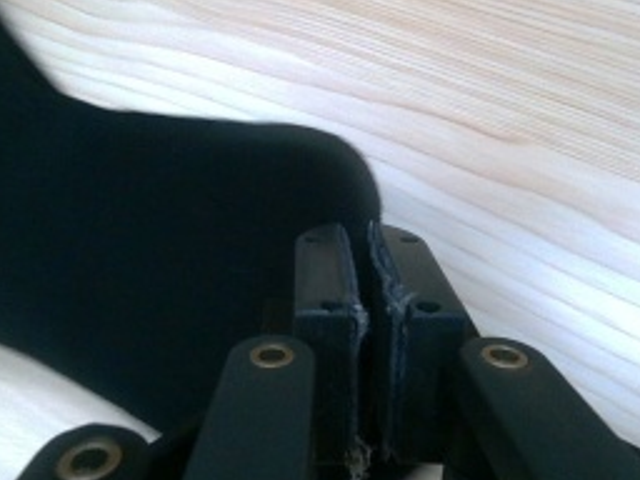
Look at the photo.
- Estimate how far from the lens the surface at [106, 176] is. [inches] Digits only.
= 7
- Could you work out the distance between the surface at [146, 238] and the surface at [88, 108] in inches? Digits only.
= 2
- Please compare the surface at [88, 108] and the surface at [143, 351] and say which is nearer to the camera.
= surface at [143, 351]
- I wonder if the surface at [88, 368] is further away from the camera than the surface at [331, 238].
= yes
- what is distance of the surface at [591, 131] to the camera
[inches] Digits only.
= 7
- camera to the surface at [146, 238] distance pls
[inches] Digits only.
= 7
